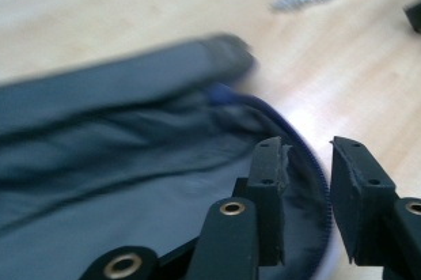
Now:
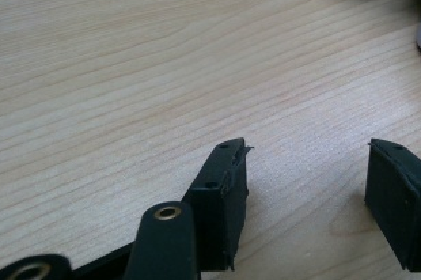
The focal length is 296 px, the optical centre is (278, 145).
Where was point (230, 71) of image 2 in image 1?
out of view
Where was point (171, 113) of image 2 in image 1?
out of view
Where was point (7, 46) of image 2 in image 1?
out of view
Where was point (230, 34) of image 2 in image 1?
out of view
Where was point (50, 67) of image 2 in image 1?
out of view
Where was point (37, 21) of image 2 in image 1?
out of view
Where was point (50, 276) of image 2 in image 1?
on the gripper
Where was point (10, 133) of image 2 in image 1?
out of view
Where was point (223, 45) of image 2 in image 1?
out of view
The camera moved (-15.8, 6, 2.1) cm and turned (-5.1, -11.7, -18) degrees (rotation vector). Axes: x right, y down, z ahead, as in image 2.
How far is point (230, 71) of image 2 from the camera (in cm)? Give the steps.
Same point in image 1: out of view, so can't triangulate
Estimated depth ≈ 14.4 cm
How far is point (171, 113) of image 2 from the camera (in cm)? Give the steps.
Same point in image 1: out of view, so can't triangulate
Estimated depth ≈ 13.1 cm
